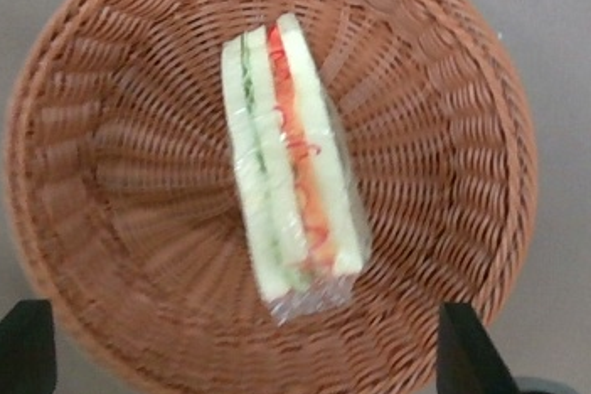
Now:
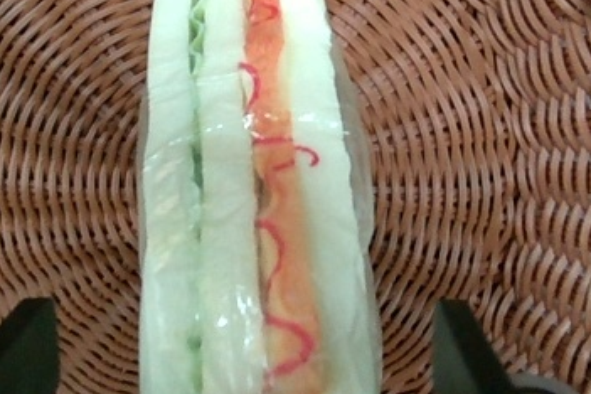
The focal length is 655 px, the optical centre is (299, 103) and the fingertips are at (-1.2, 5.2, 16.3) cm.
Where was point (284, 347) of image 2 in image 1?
[314, 238]
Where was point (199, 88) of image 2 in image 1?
[255, 123]
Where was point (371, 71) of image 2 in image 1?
[350, 90]
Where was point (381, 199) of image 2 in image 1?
[369, 163]
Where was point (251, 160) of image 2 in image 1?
[287, 156]
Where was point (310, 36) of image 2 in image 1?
[308, 86]
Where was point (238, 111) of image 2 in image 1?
[277, 132]
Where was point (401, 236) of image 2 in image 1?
[386, 183]
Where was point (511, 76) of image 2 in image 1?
[435, 78]
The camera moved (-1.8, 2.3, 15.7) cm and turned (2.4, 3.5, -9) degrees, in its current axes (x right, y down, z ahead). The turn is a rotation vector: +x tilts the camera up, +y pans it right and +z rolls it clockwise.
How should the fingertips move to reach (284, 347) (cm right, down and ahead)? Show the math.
In image 1: (314, 238)
Lens distortion: small
With the camera's turn undone = (314, 238) rotated by (-2.4, -3.5, 9) degrees = (250, 265)
Parallax in y = 265 - 347 = -82 px
Pixels from centre = 265 - 103 = 162 px
Depth = (focal length * move down - pixels from centre * move ahead) / parallax = (655 * 2.3 - 162 * 15.7) / (-82) = (1506.5 - 2543.4) / (-82) = -1036.9 / (-82) = 12.6 cm
Right of the camera = (x - centre x) * depth / focal length = (284 - 299) * 12.6 / 655 = -0.3 cm
Down from the camera = (y - centre y) * depth / focal length = (347 - 103) * 12.6 / 655 = 4.7 cm
Offset = (right, down, depth) - fingertips = (-0.3, 4.7, 12.6) - (-1.2, 5.2, 16.3) = (0.9, -0.5, -3.7) cm
Would the fingertips close on that exact spot? maybe
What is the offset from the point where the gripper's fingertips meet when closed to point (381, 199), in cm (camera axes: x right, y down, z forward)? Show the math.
In image 1: (369, 163)
Lens distortion: small
With the camera's turn undone = (369, 163) rotated by (-2.4, -3.5, 9) degrees = (317, 197)
Parallax in x = 317 - 381 = -64 px
Pixels from centre = 317 - 299 = 18 px
Depth = (focal length * move right - pixels from centre * move ahead) / parallax = (655 * (-1.8) - 18 * 15.7) / (-64) = (-1179 - 282.6) / (-64) = -1461.6 / (-64) = 22.8 cm
Right of the camera = (x - centre x) * depth / focal length = (381 - 299) * 22.8 / 655 = 2.9 cm
Down from the camera = (y - centre y) * depth / focal length = (199 - 103) * 22.8 / 655 = 3.3 cm
Offset = (right, down, depth) - fingertips = (2.9, 3.3, 22.8) - (-1.2, 5.2, 16.3) = (4.1, -1.9, 6.5) cm
Would the fingertips close on that exact spot? no
